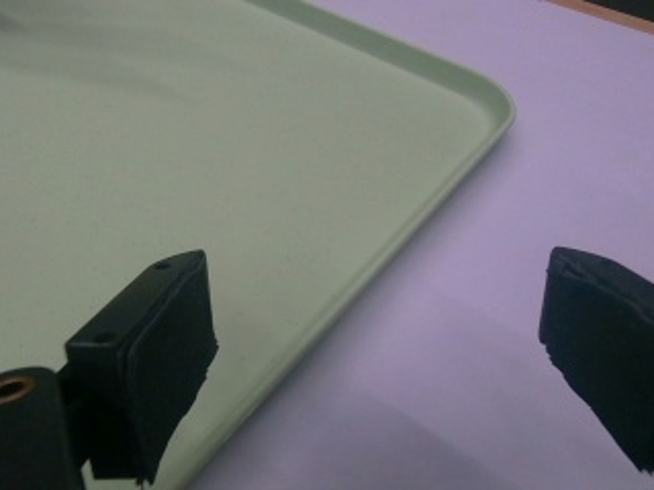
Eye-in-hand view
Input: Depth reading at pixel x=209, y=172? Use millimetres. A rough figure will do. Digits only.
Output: 184
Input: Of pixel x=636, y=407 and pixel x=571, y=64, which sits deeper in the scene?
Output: pixel x=571, y=64
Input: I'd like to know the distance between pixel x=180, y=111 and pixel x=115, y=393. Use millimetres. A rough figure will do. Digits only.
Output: 173
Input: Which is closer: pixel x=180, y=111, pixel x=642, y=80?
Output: pixel x=180, y=111
